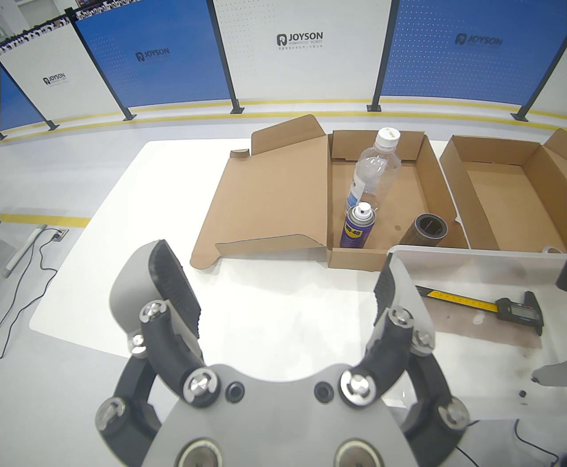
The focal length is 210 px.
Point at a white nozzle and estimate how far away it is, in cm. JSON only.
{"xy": [364, 210], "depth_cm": 31.0}
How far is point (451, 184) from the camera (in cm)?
44.4
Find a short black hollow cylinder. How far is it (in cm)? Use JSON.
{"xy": [425, 230], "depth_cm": 35.1}
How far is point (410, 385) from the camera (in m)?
0.28
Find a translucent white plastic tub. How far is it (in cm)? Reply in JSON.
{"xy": [464, 253], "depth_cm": 27.7}
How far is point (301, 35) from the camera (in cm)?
173.2
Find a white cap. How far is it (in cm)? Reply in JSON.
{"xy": [388, 139], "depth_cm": 27.9}
